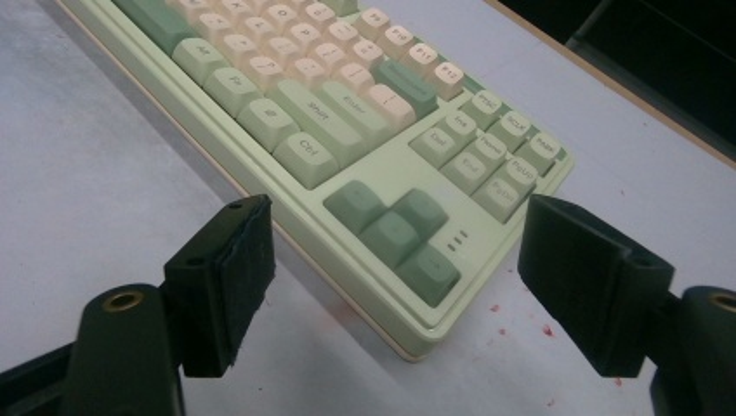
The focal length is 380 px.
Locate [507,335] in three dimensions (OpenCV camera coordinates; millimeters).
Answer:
(61, 56, 164)

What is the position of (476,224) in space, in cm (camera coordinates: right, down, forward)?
(4.7, 0.7, 16.3)

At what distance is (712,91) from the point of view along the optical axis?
126.5 centimetres

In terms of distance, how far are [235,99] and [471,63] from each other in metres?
0.222

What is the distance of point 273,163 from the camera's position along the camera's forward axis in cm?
15.2

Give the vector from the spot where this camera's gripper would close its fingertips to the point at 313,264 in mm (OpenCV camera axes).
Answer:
(-30, 16, 37)

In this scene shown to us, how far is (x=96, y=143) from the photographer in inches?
6.14

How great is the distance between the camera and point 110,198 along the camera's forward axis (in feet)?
0.471

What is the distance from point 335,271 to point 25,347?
0.095 meters

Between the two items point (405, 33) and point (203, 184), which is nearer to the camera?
point (203, 184)

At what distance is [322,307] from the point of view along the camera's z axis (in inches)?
5.71

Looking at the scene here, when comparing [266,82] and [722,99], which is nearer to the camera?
[266,82]

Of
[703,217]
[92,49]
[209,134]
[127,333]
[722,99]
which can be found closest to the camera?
[127,333]

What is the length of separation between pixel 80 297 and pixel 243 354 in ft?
0.180

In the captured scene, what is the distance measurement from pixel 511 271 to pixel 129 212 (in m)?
0.171

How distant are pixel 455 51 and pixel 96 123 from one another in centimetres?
26.6

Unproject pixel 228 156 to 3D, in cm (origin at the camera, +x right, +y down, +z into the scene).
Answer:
(-5.7, -2.1, 15.5)

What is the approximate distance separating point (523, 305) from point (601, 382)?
45mm

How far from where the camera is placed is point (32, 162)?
142mm

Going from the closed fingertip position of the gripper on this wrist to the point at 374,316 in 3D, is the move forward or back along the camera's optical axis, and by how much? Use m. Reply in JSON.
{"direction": "forward", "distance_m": 0.028}

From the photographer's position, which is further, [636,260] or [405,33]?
[405,33]

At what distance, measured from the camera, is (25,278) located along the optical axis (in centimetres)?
11.9

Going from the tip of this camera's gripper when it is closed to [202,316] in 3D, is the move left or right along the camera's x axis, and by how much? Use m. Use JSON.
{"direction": "left", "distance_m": 0.038}

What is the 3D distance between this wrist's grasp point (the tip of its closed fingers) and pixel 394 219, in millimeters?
32

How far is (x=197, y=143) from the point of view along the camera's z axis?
0.166 m

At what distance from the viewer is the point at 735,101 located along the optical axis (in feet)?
4.081

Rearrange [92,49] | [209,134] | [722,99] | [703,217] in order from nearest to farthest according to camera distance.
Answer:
[209,134] < [92,49] < [703,217] < [722,99]
